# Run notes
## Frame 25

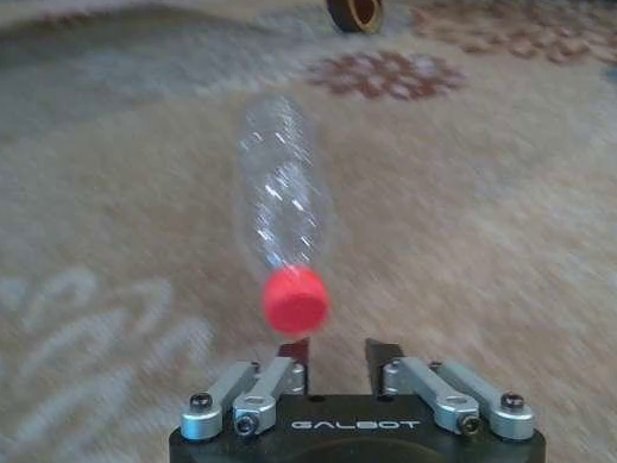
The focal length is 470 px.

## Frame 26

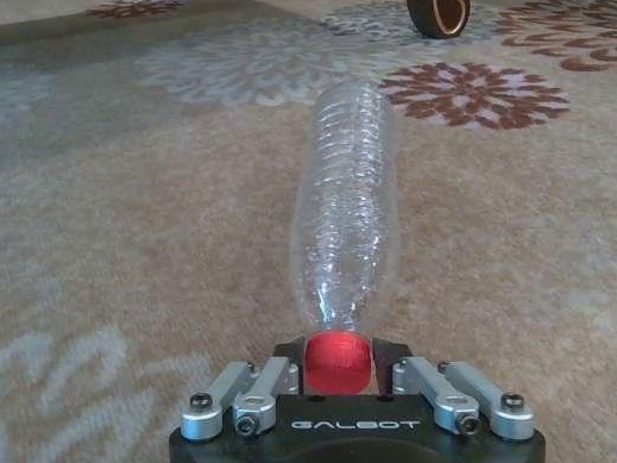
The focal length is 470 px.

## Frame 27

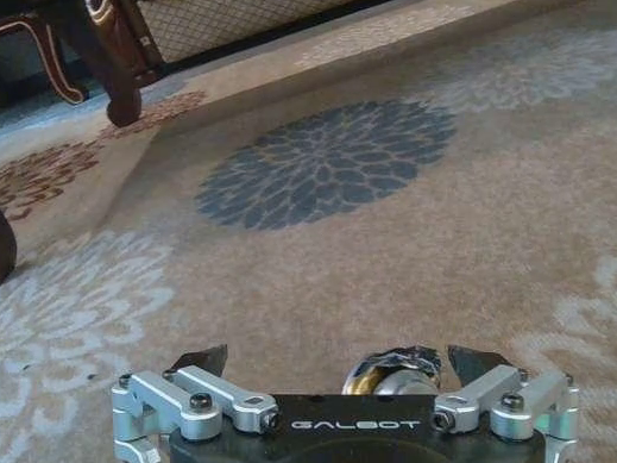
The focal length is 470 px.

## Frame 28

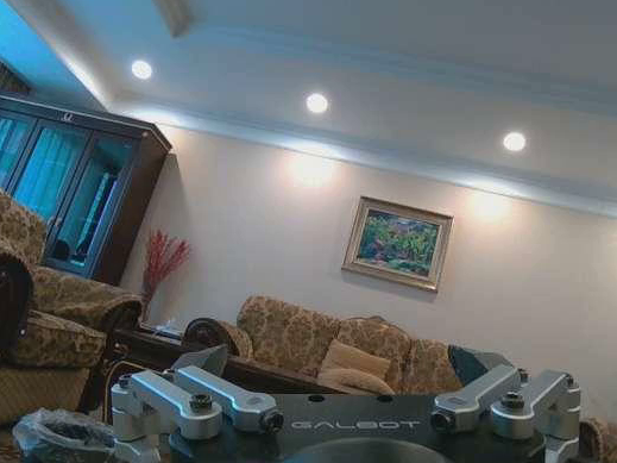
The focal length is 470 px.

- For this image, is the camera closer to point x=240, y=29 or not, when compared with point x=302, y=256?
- Yep
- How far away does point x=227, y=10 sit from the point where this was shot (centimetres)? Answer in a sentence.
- In camera coordinates, point x=227, y=10 has a depth of 322.6 centimetres.
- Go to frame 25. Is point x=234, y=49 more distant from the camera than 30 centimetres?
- Yep
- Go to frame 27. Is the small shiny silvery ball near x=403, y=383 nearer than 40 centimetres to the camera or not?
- Yep
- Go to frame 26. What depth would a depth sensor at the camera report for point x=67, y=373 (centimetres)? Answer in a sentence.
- Along the camera's viewing axis, point x=67, y=373 is 24.5 centimetres out.
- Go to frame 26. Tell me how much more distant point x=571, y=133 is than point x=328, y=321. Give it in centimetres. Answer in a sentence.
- The depth of point x=571, y=133 exceeds that of point x=328, y=321 by 24.0 centimetres.
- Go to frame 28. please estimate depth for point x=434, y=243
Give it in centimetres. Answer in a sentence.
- From the look of it, point x=434, y=243 is 382.9 centimetres from the camera.
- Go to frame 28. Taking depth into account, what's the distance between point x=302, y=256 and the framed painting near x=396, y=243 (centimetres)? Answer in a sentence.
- As the crow flies, point x=302, y=256 to the framed painting near x=396, y=243 is 78.9 centimetres.
